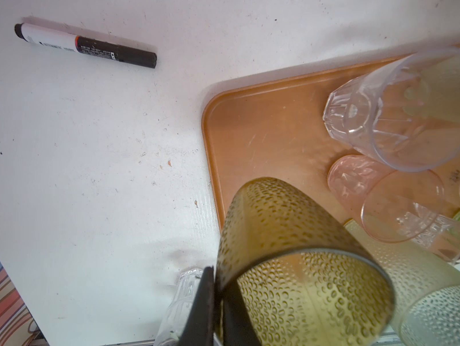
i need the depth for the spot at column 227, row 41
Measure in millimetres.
about 210 mm
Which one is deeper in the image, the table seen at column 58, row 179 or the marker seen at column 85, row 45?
the table
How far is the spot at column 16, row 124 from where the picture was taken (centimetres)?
about 22.3 cm
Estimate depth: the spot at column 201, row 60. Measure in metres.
about 0.214 m
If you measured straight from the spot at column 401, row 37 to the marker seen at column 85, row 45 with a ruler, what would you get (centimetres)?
about 33.5 cm
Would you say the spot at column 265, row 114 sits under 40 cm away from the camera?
yes
